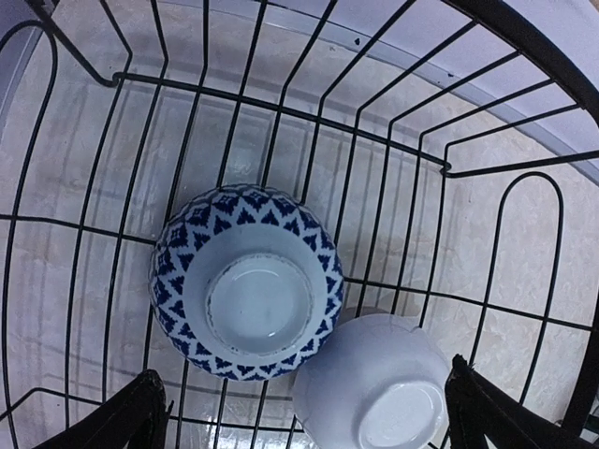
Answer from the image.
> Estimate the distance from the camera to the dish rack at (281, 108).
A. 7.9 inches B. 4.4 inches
A. 7.9 inches
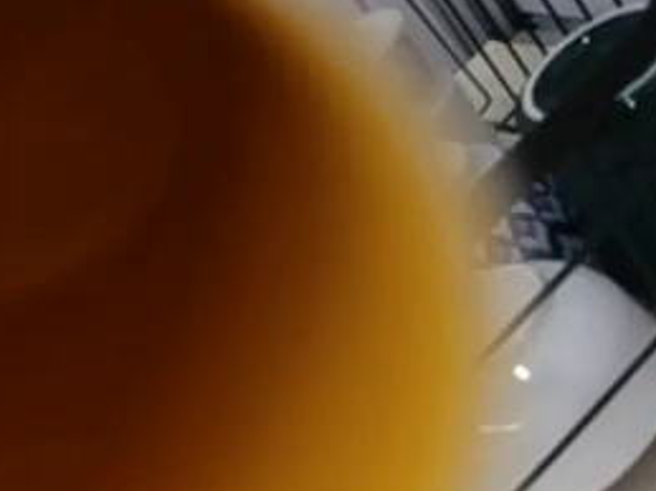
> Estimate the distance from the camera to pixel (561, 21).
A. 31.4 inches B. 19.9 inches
A. 31.4 inches
